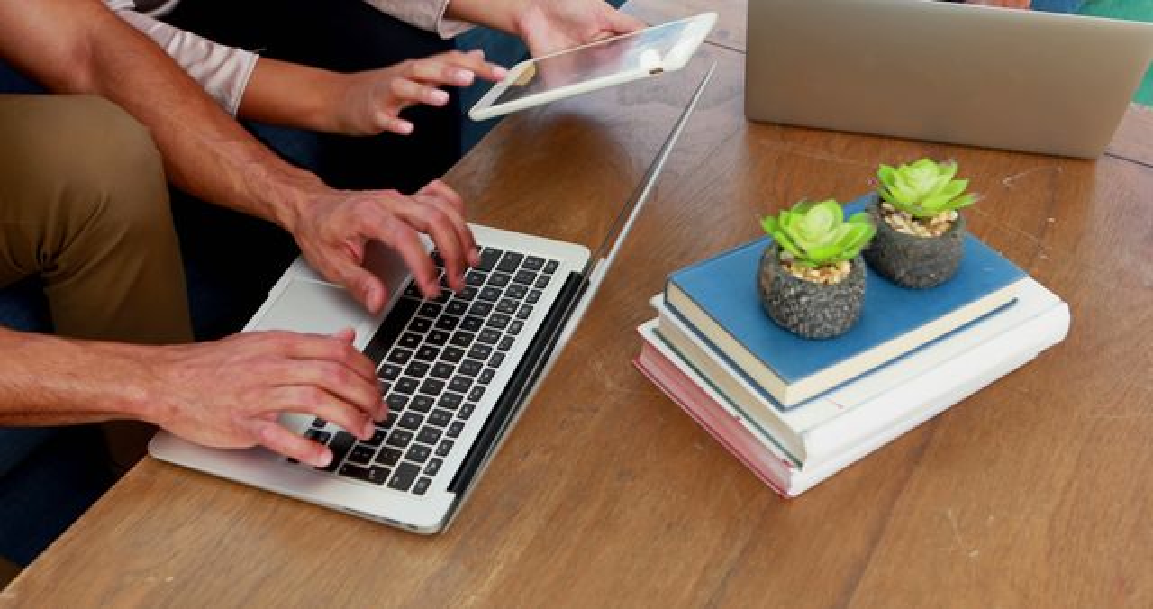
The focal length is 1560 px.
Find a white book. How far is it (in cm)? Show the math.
Pixel: (881, 384)
Opposite edges: (726, 402), (1062, 337)
Size in the image = √((1062 − 726)² + (402 − 337)²) = 342 px
Actual size ≈ 19.8 cm
Distance from the camera = focal length × actual size ÷ size in the image = 1560 × 19.8 ÷ 342 = 90.3 cm
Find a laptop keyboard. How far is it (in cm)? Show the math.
Pixel: (438, 368)
Opposite edges: (357, 480), (521, 254)
Size in the image = √((521 − 357)² + (480 − 254)²) = 279 px
Actual size ≈ 17.3 cm
Distance from the camera = focal length × actual size ÷ size in the image = 1560 × 17.3 ÷ 279 = 96.7 cm
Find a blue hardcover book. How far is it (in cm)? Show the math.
Pixel: (845, 354)
Opposite edges: (676, 314), (1015, 296)
Size in the image = √((1015 − 676)² + (314 − 296)²) = 339 px
Actual size ≈ 19.6 cm
Distance from the camera = focal length × actual size ÷ size in the image = 1560 × 19.6 ÷ 339 = 90.2 cm
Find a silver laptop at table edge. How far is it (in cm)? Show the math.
Pixel: (480, 433)
Opposite edges: (242, 481), (712, 71)
Size in the image = √((712 − 242)² + (481 − 71)²) = 624 px
Actual size ≈ 37.2 cm
Distance from the camera = focal length × actual size ÷ size in the image = 1560 × 37.2 ÷ 624 = 93.0 cm
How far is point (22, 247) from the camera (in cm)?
120.1
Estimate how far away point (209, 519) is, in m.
0.890
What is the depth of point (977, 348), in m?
0.926
